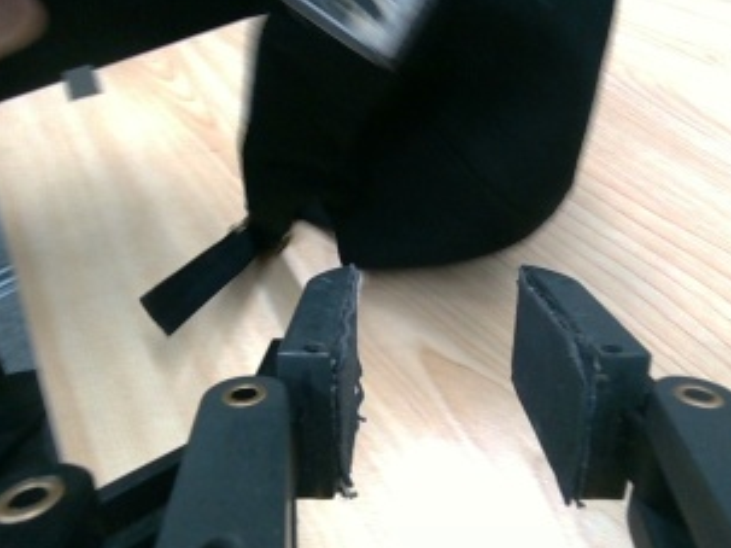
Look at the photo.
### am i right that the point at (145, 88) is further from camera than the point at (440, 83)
Yes

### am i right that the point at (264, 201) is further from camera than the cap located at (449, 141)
Yes

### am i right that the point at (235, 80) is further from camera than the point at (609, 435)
Yes

